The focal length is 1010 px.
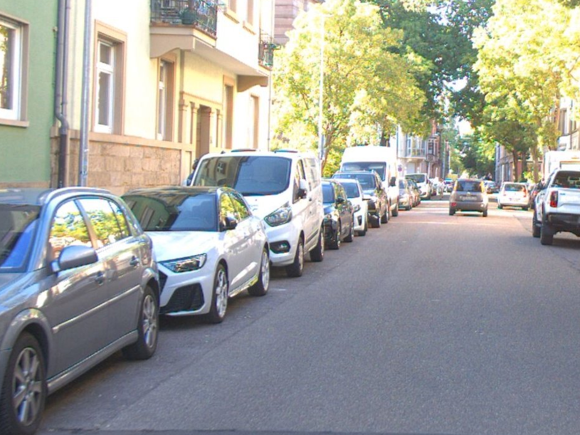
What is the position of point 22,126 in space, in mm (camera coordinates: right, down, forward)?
(-4231, -1402, 16742)

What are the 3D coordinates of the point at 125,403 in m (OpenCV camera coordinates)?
(-1.11, 1.21, 7.21)

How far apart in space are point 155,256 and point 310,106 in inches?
1875

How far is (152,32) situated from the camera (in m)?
23.1

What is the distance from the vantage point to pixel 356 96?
5142cm

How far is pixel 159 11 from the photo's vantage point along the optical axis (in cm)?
2329

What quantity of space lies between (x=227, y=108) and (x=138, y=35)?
357 inches

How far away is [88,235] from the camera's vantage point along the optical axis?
7.75m

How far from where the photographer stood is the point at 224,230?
1163 centimetres

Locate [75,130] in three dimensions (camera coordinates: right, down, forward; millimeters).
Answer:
(-3852, -1509, 18927)

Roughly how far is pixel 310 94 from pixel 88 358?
49846mm

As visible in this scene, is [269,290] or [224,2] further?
[224,2]

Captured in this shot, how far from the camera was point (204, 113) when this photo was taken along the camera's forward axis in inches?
1117

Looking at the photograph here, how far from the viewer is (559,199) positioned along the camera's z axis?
23.5 meters

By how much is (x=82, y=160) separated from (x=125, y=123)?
108 inches

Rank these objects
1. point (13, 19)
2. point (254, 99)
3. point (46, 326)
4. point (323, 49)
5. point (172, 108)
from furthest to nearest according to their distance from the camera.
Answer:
point (323, 49)
point (254, 99)
point (172, 108)
point (13, 19)
point (46, 326)

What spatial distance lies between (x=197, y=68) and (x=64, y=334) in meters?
20.4

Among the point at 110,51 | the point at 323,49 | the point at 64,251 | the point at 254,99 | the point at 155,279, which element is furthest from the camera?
the point at 323,49

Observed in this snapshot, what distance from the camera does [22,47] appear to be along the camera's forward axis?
17.0 meters

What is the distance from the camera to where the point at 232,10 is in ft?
87.8

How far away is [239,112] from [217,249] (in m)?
21.3

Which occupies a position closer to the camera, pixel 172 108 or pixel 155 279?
pixel 155 279

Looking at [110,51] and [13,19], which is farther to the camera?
[110,51]
